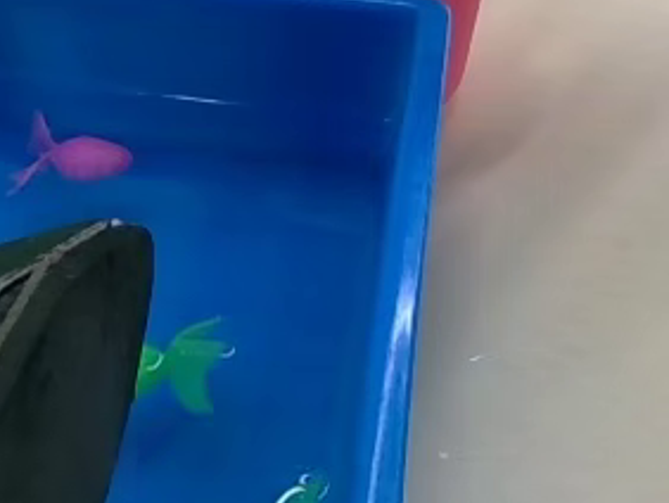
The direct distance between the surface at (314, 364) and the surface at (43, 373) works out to 202 millimetres.
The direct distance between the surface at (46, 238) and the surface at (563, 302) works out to 239 millimetres.
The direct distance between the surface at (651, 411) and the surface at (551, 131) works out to 135 millimetres.
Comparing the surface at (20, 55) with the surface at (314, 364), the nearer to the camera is the surface at (314, 364).
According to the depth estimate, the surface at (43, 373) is 71 millimetres from the camera.
